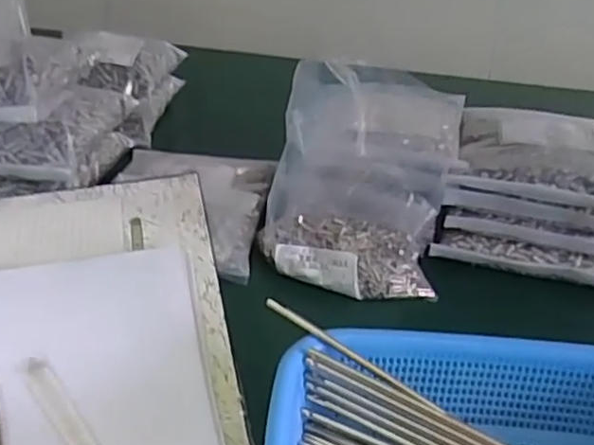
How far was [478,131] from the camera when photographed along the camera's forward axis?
0.694m

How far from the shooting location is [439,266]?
0.649 metres

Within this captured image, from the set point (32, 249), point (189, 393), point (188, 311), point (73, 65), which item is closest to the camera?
point (189, 393)

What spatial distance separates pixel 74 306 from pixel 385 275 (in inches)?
10.61

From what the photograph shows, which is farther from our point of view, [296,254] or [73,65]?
[73,65]

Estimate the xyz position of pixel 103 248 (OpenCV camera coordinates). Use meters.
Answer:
(-0.174, 0.023, 0.580)

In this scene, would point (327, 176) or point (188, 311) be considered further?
point (327, 176)

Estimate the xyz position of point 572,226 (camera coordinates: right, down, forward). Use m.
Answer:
(0.249, 0.004, 0.607)

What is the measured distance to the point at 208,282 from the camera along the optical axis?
1.818 feet

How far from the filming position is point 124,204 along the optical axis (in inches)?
24.36

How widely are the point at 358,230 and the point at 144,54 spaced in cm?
39.5

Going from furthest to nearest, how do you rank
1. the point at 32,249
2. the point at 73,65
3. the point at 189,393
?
the point at 73,65 → the point at 32,249 → the point at 189,393

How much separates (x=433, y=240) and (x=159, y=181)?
0.905 feet

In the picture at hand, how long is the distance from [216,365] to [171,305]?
0.209ft

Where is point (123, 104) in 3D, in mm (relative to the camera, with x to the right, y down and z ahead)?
(-204, -139, 760)

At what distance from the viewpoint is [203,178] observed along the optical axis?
66.1 cm

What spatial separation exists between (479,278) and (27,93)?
1.627 feet

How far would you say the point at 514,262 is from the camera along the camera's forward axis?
2.025 feet

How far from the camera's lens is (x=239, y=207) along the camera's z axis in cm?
63.0

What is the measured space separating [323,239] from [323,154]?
0.082 meters

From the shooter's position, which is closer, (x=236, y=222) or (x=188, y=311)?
(x=188, y=311)

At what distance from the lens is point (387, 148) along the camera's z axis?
0.608m

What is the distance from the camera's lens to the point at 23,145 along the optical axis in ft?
2.158
